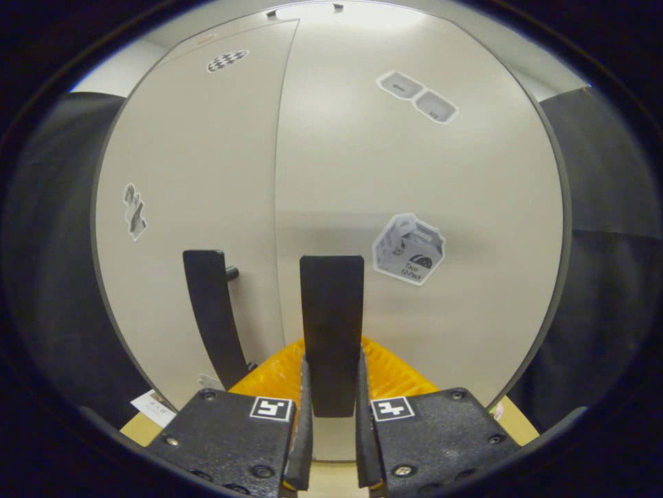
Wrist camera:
The point at <174, 358> or the point at <286, 136>, which one's closer? Answer in a sentence. Answer: Of the point at <286, 136> and the point at <174, 358>, the lower depth value goes to the point at <286, 136>.
what depth is the point at <472, 200> at
Answer in a sentence. Answer: From the lens, the point at <472, 200> is about 13.1 cm away.
What distance is there between the point at <286, 136> and the point at <261, 159>? Answer in a sentence. Answer: The actual distance between the point at <286, 136> and the point at <261, 159> is close to 2.4 cm.
